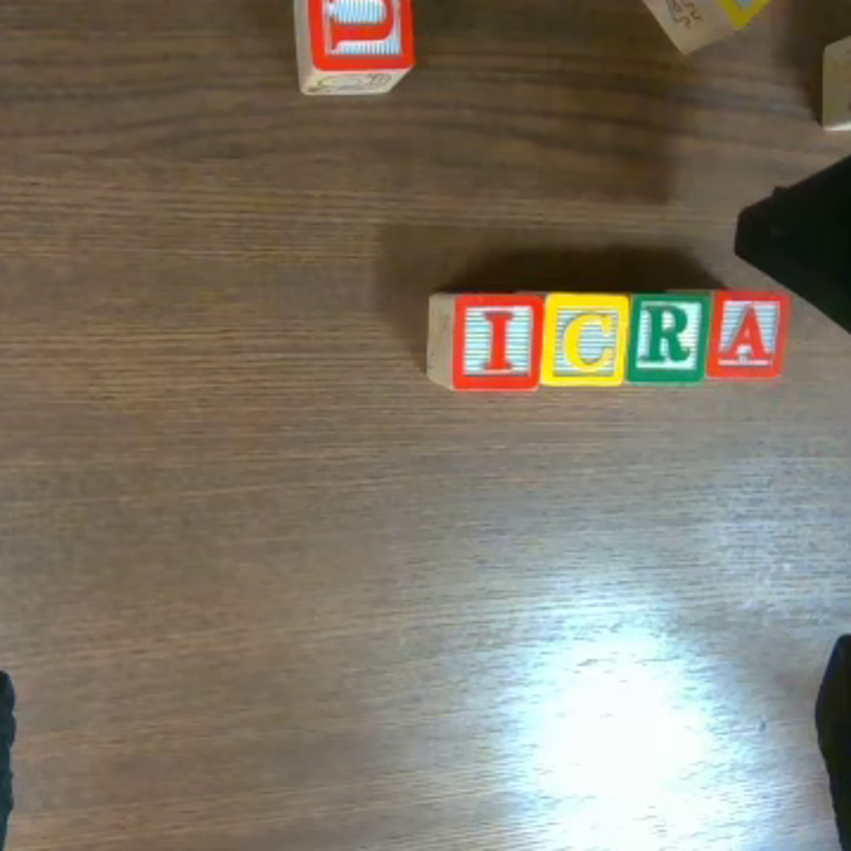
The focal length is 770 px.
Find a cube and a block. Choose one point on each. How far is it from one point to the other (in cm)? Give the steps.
Cube: at (482, 325), depth ≈ 24.4 cm
Block: at (378, 67), depth ≈ 22.2 cm
Difference across the image ≈ 7.9 cm
Depth difference = 24.4 - 22.2 = 2.2 cm
Straight-line distance = sqrt(difference across the image^2 + depth difference^2) = sqrt(7.9^2 + 2.2^2) = 8.2 cm
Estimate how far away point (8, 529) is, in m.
0.25
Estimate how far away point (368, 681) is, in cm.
29.2
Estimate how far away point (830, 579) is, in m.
0.33
